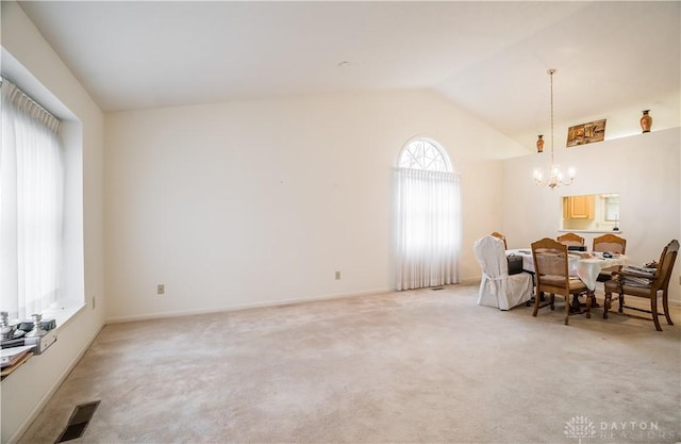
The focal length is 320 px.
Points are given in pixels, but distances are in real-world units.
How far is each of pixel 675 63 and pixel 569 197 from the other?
2.72 metres

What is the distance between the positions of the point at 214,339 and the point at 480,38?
4.41m

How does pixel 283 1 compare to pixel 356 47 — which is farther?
pixel 356 47

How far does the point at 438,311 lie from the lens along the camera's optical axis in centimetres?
418

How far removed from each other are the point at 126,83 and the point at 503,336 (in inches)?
176

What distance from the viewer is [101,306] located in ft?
11.8

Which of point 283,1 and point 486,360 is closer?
point 283,1

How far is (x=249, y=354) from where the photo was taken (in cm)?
290

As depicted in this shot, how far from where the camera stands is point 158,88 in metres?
3.33

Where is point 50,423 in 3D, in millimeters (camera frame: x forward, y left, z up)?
(1935, 1747, -1212)

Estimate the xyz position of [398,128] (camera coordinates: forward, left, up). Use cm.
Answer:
(548, -99, 160)

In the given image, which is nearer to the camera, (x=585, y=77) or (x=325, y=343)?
(x=325, y=343)

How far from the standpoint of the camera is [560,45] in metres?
3.95

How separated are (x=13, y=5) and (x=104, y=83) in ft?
4.03

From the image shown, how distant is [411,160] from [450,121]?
1159 millimetres

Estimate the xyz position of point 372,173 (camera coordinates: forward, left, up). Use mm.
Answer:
(5238, -530, 799)

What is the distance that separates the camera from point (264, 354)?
9.50 feet

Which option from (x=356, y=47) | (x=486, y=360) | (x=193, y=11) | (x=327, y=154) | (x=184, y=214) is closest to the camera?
(x=193, y=11)

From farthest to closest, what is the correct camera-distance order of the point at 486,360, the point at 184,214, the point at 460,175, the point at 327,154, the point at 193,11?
1. the point at 460,175
2. the point at 327,154
3. the point at 184,214
4. the point at 486,360
5. the point at 193,11

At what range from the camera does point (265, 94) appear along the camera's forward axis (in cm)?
423

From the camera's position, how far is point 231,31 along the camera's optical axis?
8.39ft

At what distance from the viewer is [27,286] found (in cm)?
233

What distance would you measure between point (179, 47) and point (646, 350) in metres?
4.81
